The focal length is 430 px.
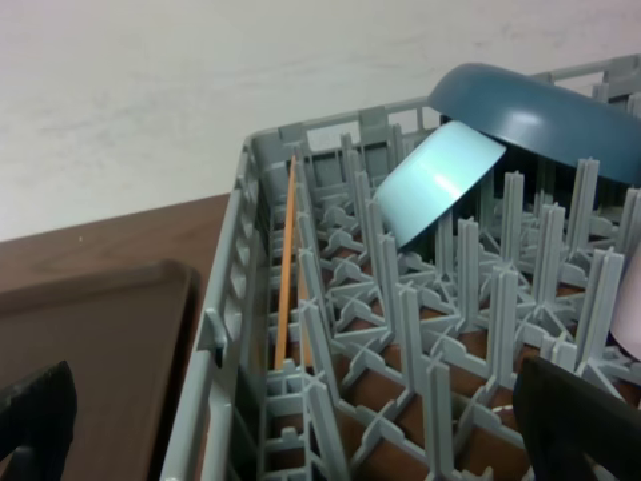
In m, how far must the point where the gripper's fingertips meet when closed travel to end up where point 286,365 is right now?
0.21

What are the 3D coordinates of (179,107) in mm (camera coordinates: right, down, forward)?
(-182, -172, 548)

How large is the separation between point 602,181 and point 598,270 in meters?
0.14

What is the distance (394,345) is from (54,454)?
10.02 inches

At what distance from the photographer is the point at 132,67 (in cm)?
51.7

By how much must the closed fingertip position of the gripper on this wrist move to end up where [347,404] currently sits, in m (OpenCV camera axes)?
(0.022, 0.068, 0.178)

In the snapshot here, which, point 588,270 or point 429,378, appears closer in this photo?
point 429,378

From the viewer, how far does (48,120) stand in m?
0.54

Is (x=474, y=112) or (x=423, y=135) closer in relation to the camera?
(x=474, y=112)

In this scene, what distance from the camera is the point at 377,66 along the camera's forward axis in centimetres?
55.2

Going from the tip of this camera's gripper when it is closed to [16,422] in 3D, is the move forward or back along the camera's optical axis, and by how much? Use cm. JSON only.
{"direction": "back", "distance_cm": 2.3}

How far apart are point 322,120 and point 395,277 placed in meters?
0.28

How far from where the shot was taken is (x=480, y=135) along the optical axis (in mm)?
338

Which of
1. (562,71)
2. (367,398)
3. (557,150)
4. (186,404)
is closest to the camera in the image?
(186,404)

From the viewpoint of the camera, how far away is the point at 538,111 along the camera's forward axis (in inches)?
13.11

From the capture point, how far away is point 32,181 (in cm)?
57.4

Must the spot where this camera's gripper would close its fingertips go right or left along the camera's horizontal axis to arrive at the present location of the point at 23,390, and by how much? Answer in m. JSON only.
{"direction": "left", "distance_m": 0.049}

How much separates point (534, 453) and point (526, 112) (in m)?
0.30

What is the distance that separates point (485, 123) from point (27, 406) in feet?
1.14

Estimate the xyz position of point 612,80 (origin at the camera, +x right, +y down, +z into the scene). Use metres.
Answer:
(0.323, -0.178, 0.497)

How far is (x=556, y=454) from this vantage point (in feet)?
0.28

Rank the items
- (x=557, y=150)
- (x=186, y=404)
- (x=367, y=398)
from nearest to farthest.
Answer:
(x=186, y=404) < (x=367, y=398) < (x=557, y=150)

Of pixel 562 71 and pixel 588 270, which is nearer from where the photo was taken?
pixel 588 270

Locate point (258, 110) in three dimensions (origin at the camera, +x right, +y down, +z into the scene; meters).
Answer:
(-0.082, -0.170, 0.562)

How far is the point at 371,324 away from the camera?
13.13 inches

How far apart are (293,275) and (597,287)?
22.4 cm

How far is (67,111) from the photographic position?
534 mm
